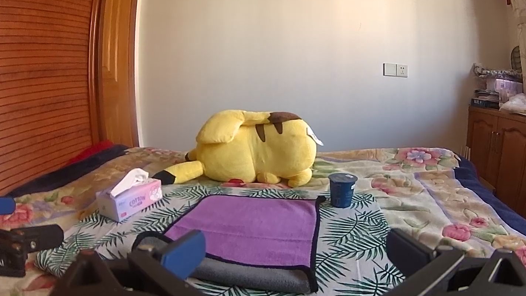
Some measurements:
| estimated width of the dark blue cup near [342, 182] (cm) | 5 |
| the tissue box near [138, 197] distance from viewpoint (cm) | 55 |
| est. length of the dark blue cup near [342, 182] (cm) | 8 |
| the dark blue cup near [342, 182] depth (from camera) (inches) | 24 |
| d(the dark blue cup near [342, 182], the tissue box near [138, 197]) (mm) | 468 |
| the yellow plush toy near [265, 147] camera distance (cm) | 82 |
